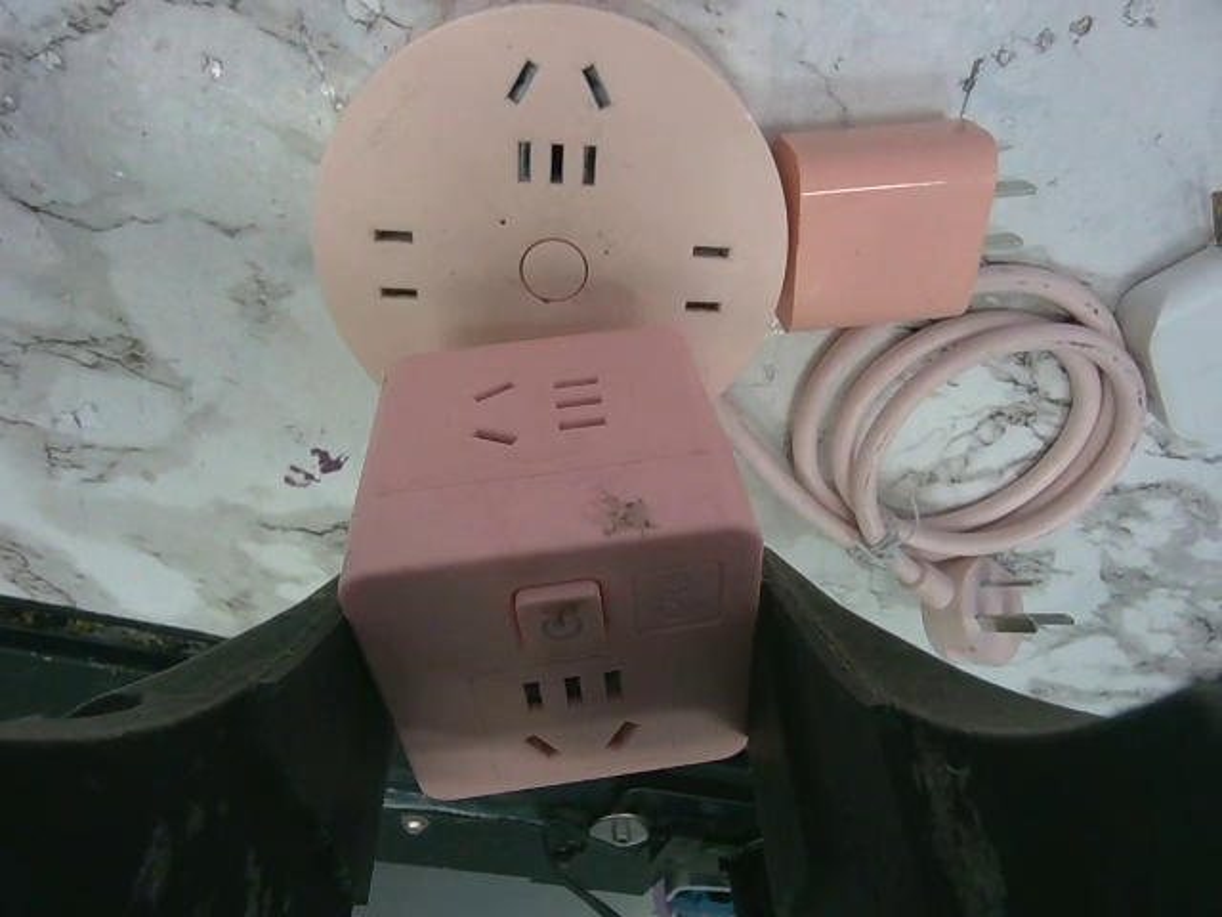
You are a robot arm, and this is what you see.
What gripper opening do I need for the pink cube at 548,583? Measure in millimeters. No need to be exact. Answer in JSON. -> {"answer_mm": 56}
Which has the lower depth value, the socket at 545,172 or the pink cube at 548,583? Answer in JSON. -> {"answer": "pink cube"}
